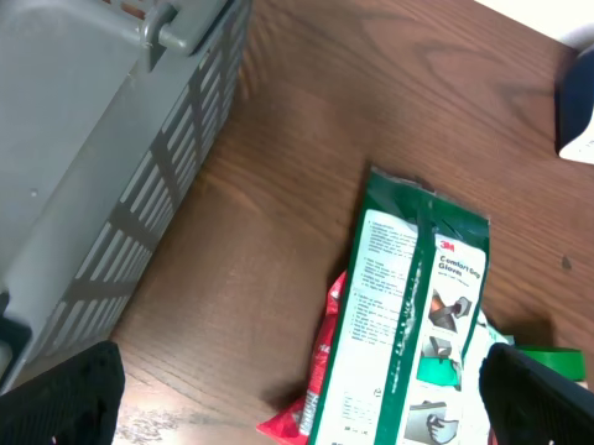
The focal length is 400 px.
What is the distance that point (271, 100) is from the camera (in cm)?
42.0

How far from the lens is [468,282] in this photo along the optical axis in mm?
373

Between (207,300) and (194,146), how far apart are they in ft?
0.500

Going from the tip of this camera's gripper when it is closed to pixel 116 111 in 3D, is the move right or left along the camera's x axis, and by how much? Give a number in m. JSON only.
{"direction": "left", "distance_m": 0.084}

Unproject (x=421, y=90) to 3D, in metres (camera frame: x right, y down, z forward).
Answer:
(0.140, -0.148, 0.450)

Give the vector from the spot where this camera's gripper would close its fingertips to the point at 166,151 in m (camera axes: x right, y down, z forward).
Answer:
(-0.070, -0.073, 0.124)

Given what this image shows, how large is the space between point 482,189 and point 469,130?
0.070m

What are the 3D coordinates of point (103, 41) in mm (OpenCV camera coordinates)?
(-195, -182, 401)

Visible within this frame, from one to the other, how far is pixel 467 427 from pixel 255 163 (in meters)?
0.310

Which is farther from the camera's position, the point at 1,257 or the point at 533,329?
the point at 533,329

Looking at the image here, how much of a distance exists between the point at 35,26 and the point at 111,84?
9.6 cm

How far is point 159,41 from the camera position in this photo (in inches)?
7.59

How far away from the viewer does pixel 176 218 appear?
38.1 centimetres

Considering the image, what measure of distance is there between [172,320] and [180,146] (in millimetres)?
184

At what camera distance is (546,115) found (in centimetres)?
47.1

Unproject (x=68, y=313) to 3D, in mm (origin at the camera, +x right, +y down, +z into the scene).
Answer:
(-108, 43, 189)

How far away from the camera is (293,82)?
1.404ft

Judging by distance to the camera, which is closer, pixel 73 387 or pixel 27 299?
pixel 73 387

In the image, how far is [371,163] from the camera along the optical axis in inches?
16.68

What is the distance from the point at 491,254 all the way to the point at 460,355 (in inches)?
4.90

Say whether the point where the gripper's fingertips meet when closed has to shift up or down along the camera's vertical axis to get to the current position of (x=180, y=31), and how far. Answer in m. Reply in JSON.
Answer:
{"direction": "up", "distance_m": 0.125}

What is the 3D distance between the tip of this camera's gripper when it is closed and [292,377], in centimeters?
29.5

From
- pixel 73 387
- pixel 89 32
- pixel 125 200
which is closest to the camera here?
pixel 73 387

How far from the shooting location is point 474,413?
14.13 inches

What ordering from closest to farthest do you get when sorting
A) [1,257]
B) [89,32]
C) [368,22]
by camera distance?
[1,257], [89,32], [368,22]

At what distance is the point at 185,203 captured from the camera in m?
0.385
